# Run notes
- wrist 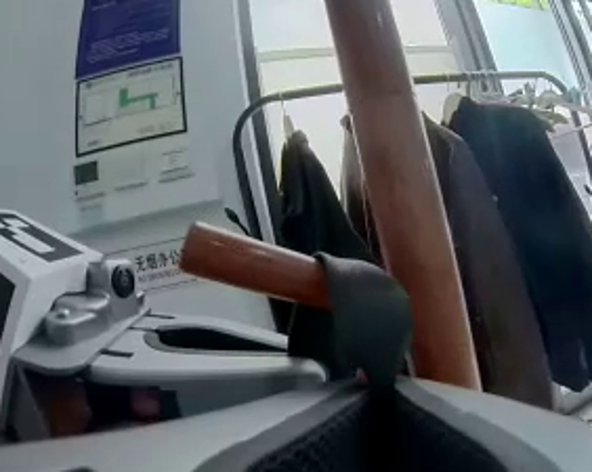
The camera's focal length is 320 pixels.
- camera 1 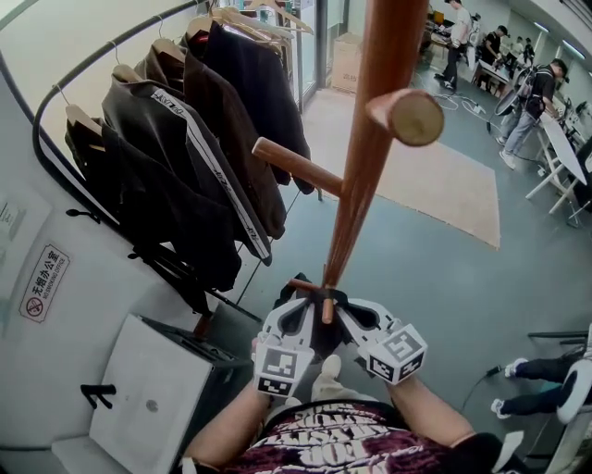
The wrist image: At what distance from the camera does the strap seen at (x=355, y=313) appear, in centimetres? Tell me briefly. I'd estimate 10.2 centimetres.
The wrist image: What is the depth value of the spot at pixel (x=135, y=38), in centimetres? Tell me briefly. Roughly 76.0 centimetres.
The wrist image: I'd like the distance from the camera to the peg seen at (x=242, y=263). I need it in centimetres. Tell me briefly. Approximately 12.0 centimetres.
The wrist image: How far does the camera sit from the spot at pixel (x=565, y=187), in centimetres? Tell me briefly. 45.4 centimetres from the camera.
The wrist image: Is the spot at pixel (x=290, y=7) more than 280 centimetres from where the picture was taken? Nope
